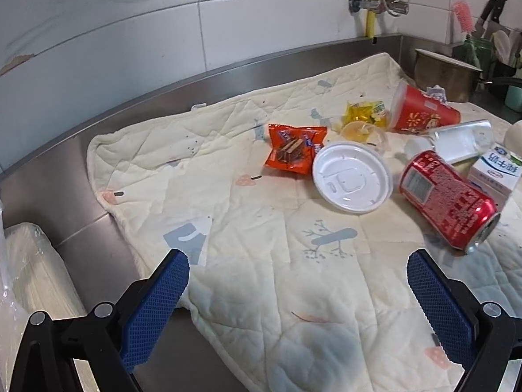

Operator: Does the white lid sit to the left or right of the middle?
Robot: right
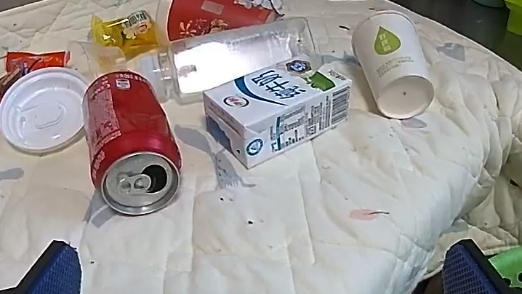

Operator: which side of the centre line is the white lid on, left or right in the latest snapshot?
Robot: left
